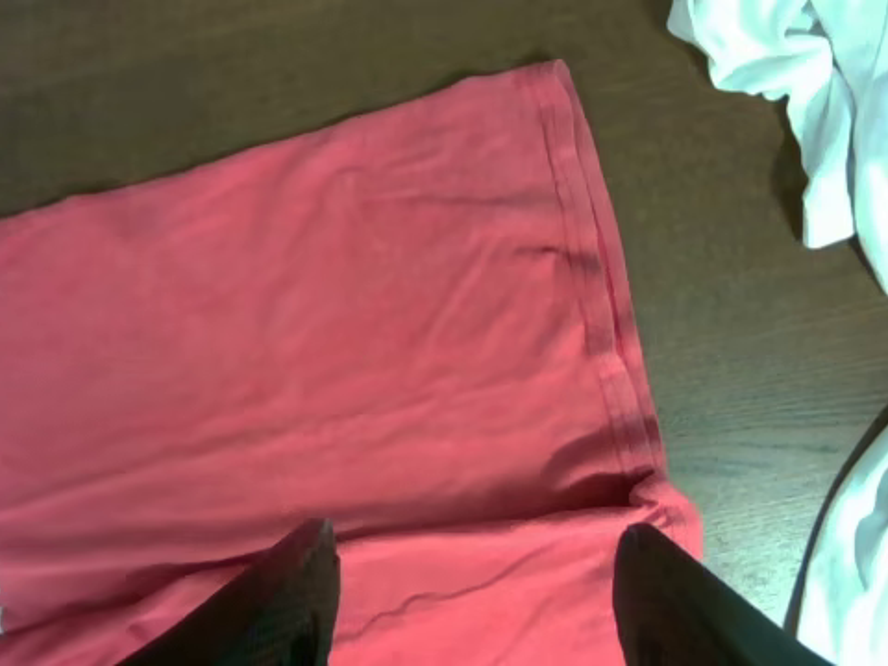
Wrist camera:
Measured only along the gripper's pointing direction, how far away from the fingertips is the stitched hem located at (602, 298)? A rough figure will do.
8 inches
Do you need to move left to be aligned with the stitched hem located at (602, 298)? Yes or no?
No
